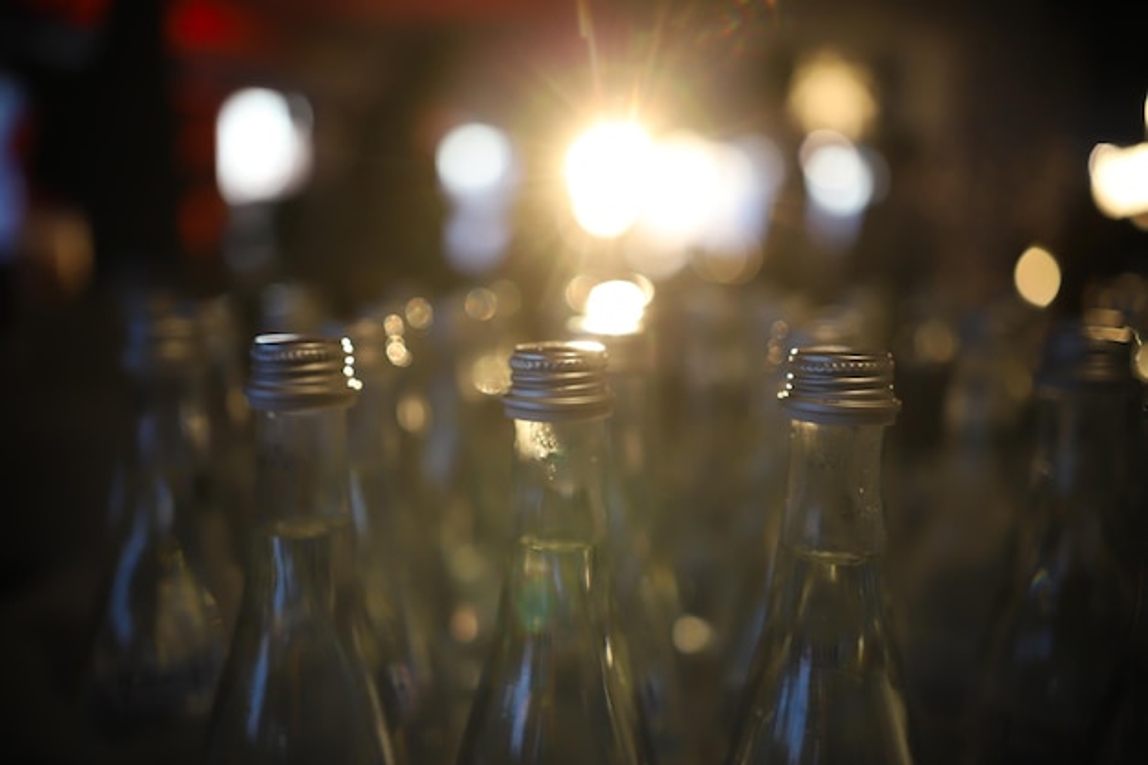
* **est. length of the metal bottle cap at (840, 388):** 3 centimetres
